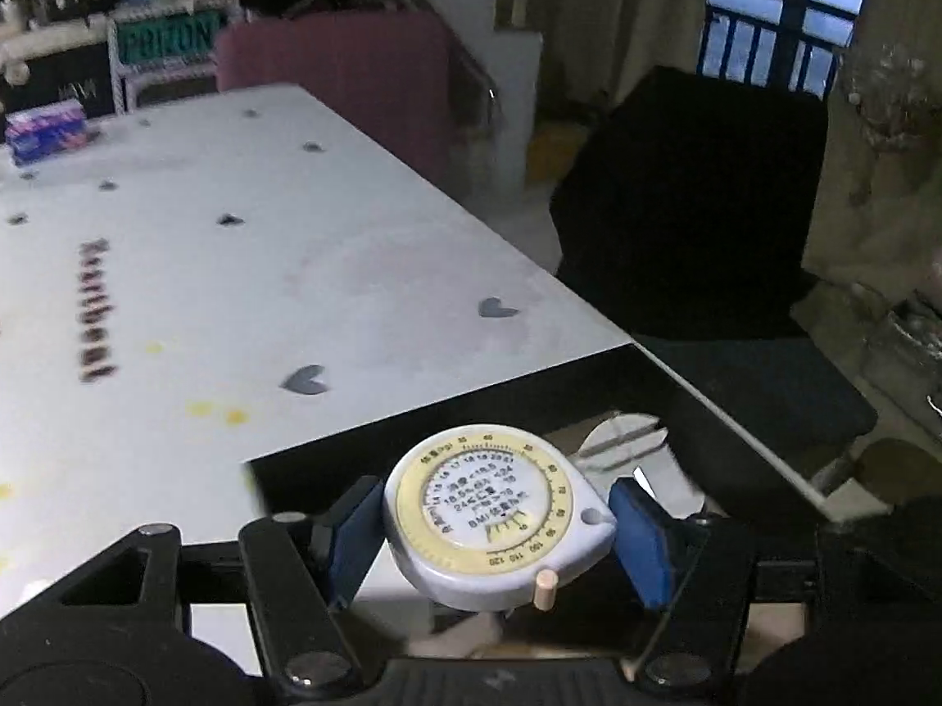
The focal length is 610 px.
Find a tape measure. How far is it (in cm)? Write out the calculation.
Position in the image: (496, 516)
Edges: (404, 577), (568, 460)
Size in the image = sqrt((568 - 404)**2 + (577 - 460)**2) = 201 px
Real size ~ 4.6 cm
Depth = focal length * real size / size in the image = 610 * 4.6 / 201 = 14.0 cm
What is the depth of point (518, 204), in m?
2.350
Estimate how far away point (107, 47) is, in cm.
140.2
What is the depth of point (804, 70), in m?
2.102
